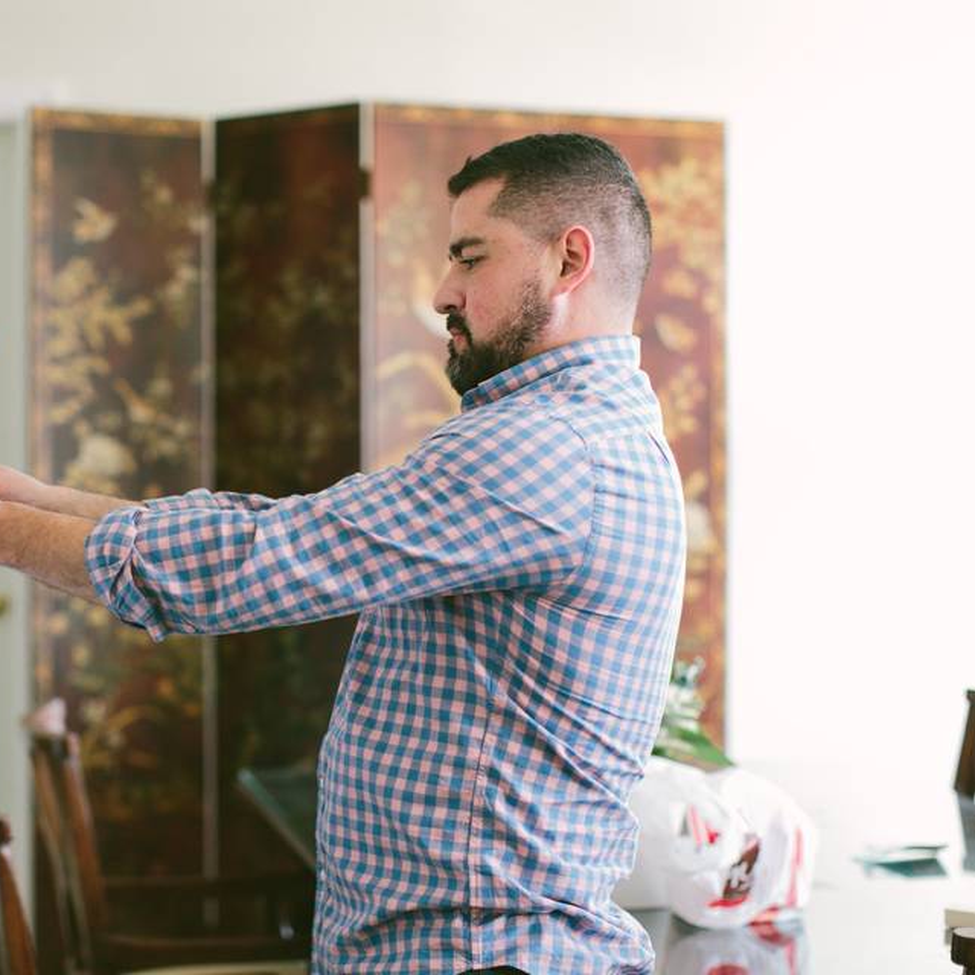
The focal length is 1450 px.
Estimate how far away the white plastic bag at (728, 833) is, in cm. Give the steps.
Edge pixels: (618, 885), (811, 885)
Actual size ≈ 21.9 cm
Size in pixels = 811 - 618 = 193 px
Distance = focal length * actual size / size in pixels = 1450 * 21.9 / 193 = 164.5 cm
